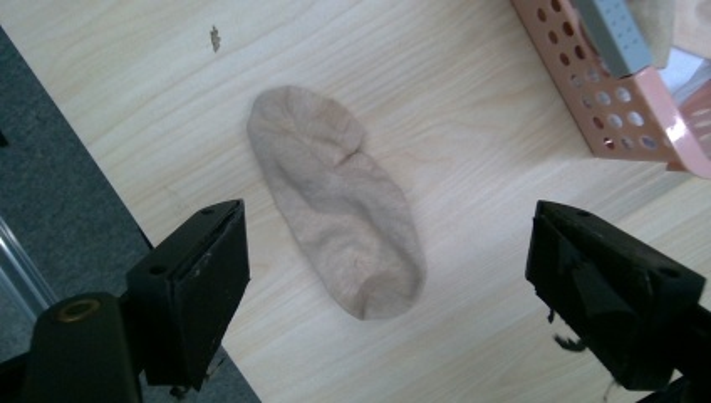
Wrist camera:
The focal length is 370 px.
From the lens, the beige sock at [339, 202] is about 0.248 metres away.
As far as I can tell, the spot at [371, 277] is 0.255 metres from the camera.
The camera is separated from the spot at [297, 232] by 0.252 metres.
Relative to the camera, the spot at [513, 321] sits at a depth of 0.266 metres.
The depth of the spot at [128, 151] is 0.242 metres.
